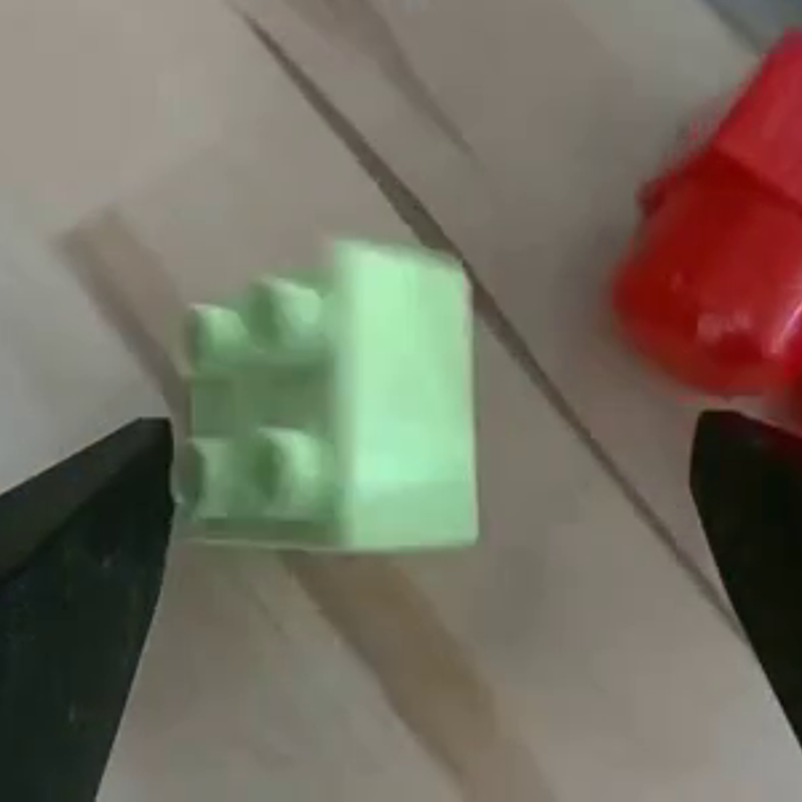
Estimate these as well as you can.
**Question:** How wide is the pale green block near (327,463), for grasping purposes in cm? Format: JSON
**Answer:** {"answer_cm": 3.4}

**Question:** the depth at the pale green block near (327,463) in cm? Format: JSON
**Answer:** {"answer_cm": 9.3}

